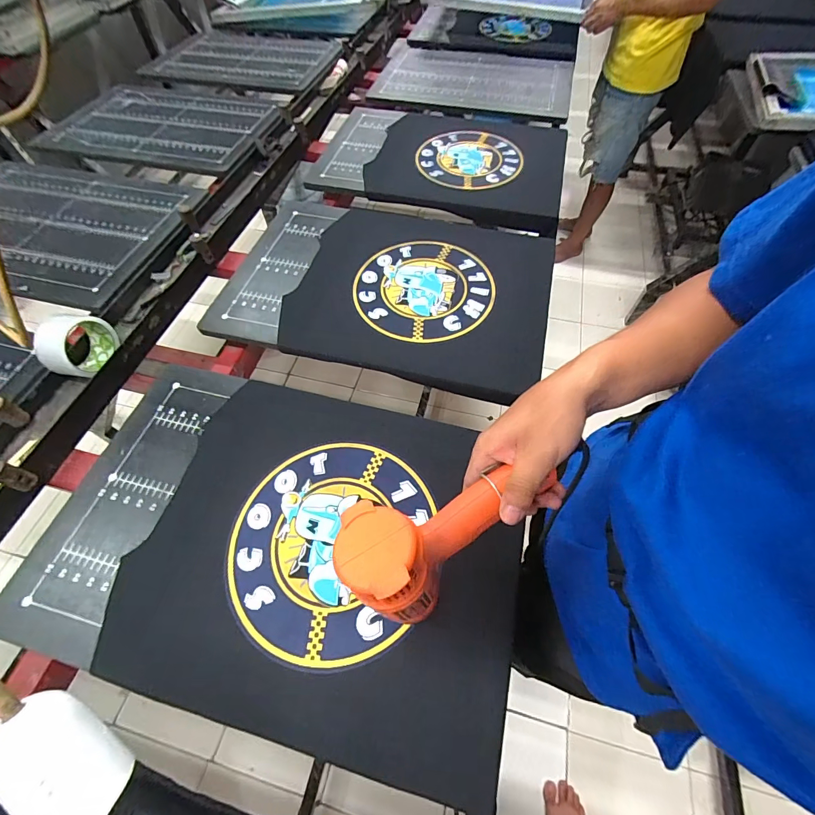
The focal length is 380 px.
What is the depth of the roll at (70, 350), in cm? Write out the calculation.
Edge pixels: (32, 345), (119, 345)
Real size ≈ 13.8 cm
Size in the image = 119 - 32 = 87 px
Depth = focal length * real size / size in the image = 380 * 13.8 / 87 = 60.3 cm
